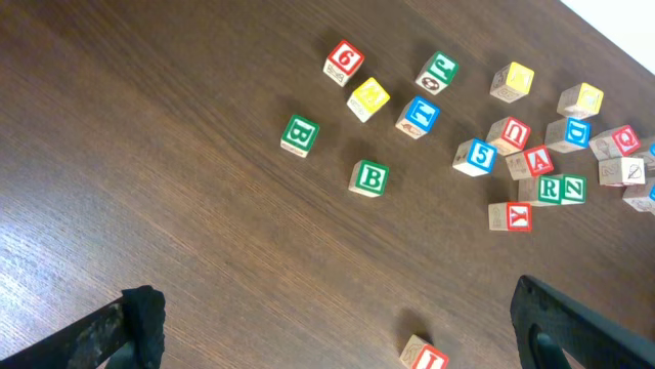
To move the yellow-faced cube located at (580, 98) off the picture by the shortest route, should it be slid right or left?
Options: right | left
right
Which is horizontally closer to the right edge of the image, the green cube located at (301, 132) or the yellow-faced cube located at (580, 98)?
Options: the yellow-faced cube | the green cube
the yellow-faced cube
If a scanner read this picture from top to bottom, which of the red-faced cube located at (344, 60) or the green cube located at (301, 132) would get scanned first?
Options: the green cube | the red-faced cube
the red-faced cube
